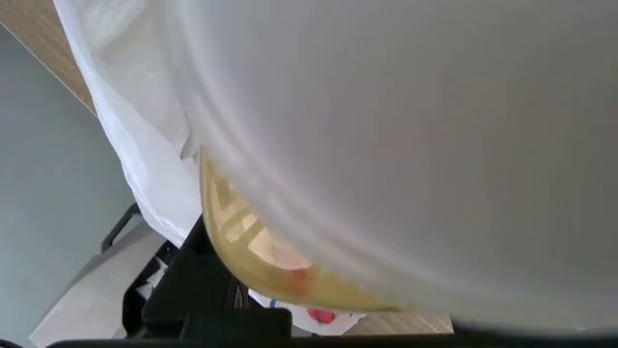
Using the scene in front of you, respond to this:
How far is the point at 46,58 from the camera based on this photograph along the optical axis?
0.824 feet
